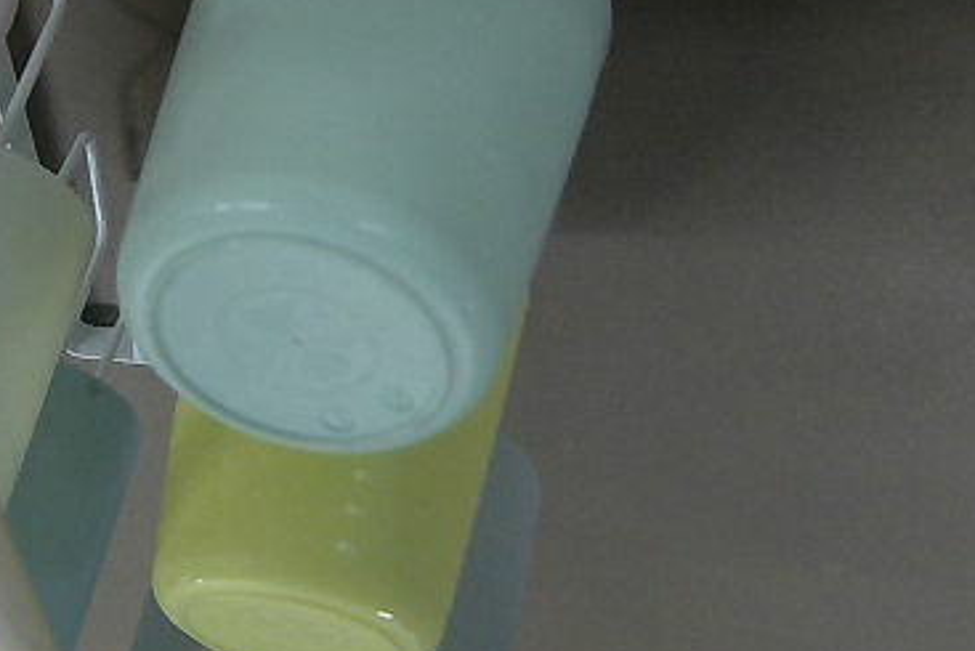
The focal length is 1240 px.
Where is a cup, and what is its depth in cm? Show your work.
Pixel: (389, 65)
Edge pixels: (171, 79), (555, 204)
Size in the image = √((555 - 171)² + (204 - 79)²) = 404 px
Real size ≈ 6.1 cm
Depth = focal length × real size / size in the image = 1240 × 6.1 / 404 = 18.7 cm
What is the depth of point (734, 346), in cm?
38.1
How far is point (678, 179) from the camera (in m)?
0.344
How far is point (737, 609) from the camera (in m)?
0.472
